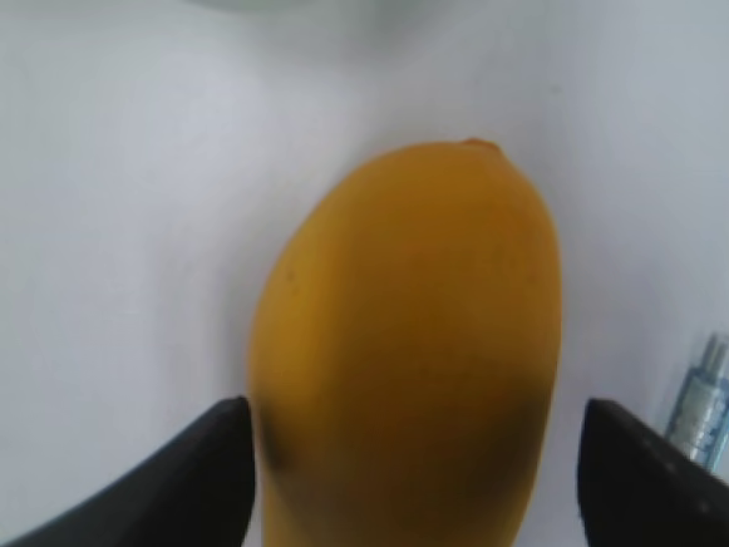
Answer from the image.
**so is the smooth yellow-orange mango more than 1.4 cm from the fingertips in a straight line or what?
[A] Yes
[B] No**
[A] Yes

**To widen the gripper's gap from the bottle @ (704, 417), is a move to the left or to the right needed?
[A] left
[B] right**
[A] left

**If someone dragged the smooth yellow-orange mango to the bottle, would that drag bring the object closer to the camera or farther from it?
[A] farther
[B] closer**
[A] farther

